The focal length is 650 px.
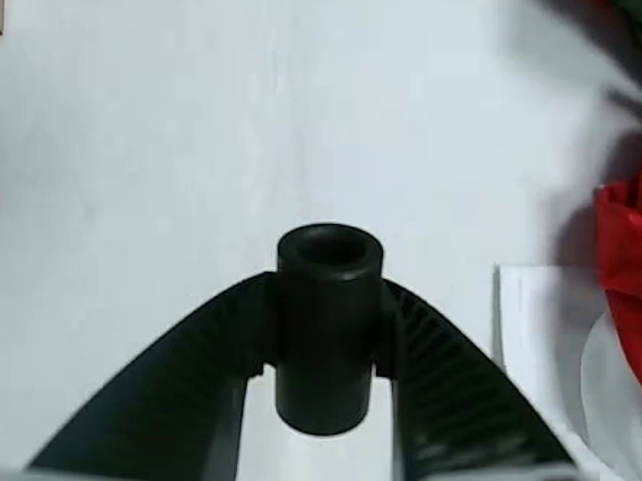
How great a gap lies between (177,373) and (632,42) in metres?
0.333

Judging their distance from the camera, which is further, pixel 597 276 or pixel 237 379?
pixel 597 276

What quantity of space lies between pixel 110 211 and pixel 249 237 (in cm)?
6.4

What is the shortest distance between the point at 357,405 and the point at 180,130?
0.696ft

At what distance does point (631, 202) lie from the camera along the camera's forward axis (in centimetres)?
30.5

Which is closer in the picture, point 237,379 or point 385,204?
point 237,379

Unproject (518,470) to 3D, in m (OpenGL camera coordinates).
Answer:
(0.025, -0.028, -0.082)

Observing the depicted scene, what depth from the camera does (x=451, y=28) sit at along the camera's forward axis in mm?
332

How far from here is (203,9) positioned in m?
0.318

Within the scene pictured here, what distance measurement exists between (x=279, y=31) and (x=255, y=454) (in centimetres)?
20.2

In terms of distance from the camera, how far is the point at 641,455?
11.16 inches

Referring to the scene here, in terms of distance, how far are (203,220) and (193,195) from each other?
0.50 inches

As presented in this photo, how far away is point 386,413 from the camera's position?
31.0 cm

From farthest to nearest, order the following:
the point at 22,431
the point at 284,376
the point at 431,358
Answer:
the point at 22,431 → the point at 284,376 → the point at 431,358

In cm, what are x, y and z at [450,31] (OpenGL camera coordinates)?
(6.7, 10.9, -33.2)

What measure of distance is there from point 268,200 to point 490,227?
0.369 feet

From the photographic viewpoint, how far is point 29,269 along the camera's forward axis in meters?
0.298

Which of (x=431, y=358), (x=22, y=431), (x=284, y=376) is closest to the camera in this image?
(x=431, y=358)

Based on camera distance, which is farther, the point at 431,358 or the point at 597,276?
the point at 597,276

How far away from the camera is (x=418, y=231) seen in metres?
0.321

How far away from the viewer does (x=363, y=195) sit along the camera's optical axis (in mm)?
319

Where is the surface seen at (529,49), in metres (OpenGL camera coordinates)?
(0.110, 0.101, -0.336)

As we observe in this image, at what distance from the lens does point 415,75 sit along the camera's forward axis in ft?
1.076
